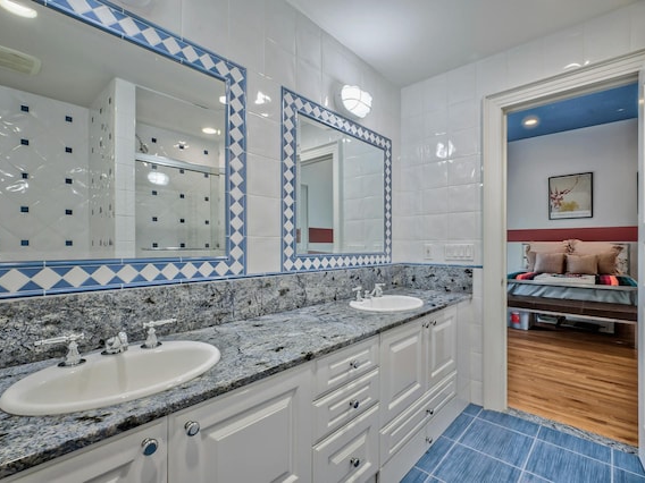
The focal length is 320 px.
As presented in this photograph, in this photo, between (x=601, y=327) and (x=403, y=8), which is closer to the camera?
(x=403, y=8)

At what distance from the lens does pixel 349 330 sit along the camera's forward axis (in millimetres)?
1258

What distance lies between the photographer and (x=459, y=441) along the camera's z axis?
1757 mm

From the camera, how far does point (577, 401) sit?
213 centimetres

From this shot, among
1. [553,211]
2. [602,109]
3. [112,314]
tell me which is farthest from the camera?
[553,211]

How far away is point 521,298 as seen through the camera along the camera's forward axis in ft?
12.0

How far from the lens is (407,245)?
2459 mm

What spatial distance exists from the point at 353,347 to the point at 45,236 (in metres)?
1.05

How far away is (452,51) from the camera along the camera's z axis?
2011 mm

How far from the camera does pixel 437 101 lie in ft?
7.53

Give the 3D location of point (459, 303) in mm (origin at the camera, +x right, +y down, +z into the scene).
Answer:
(866, 391, 1980)

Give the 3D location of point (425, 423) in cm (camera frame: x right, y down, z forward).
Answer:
(54, 95, 165)

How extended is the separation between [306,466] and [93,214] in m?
1.06

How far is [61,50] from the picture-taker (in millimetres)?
1050

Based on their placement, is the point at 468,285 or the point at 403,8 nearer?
the point at 403,8

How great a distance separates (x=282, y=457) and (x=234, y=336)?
1.40ft

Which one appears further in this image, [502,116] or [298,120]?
[502,116]

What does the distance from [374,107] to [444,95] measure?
517 mm

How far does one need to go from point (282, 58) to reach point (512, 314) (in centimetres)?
401

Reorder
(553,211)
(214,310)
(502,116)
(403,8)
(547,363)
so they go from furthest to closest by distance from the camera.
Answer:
(553,211), (547,363), (502,116), (403,8), (214,310)

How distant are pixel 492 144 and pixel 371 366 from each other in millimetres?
1641

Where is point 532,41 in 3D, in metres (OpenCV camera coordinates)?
(1.28, -1.22, 1.90)

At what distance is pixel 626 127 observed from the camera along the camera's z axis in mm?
3986
